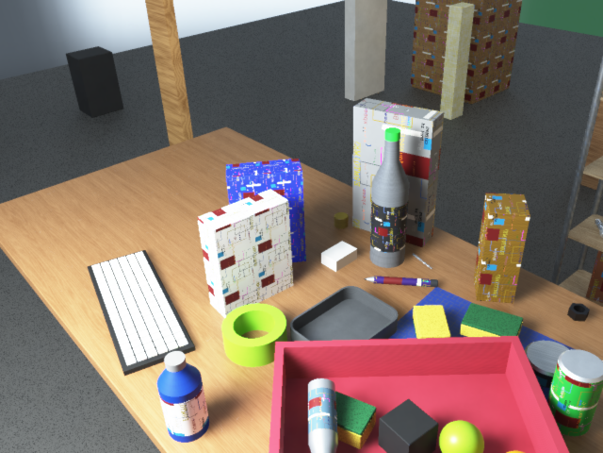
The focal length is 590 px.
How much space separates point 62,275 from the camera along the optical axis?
4.271 feet

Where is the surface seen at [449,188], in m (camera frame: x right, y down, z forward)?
(0.708, -0.182, 2.828)

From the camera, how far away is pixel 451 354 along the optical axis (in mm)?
981

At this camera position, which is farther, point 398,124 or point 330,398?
point 398,124

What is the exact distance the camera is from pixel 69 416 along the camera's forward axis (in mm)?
1746

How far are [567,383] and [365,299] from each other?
1.360 feet

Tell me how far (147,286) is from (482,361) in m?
0.673

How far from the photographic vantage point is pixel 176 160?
69.84 inches

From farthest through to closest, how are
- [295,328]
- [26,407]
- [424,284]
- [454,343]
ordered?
[26,407] > [424,284] > [295,328] > [454,343]

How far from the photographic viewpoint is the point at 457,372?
1003mm

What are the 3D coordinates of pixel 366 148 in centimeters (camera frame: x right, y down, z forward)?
(14.3, -17.0, 129.5)

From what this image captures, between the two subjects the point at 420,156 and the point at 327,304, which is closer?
the point at 327,304

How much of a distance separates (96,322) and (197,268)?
0.242 m

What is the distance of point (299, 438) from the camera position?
2.982 feet

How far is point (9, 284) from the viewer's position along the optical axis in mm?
2312

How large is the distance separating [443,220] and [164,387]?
192.3 centimetres

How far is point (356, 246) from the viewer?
135.0 cm
